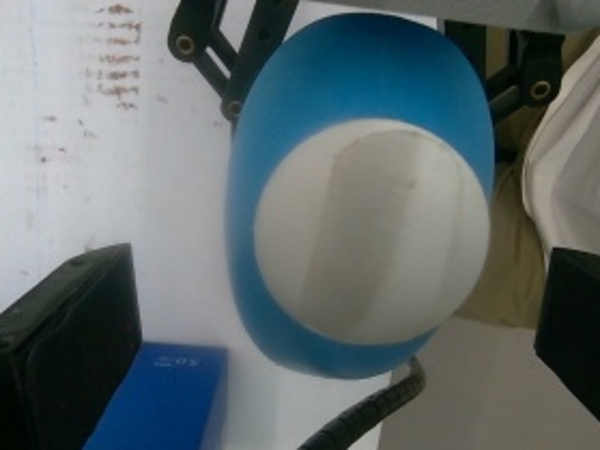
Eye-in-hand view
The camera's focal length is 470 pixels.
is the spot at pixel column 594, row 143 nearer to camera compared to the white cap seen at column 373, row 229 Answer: no
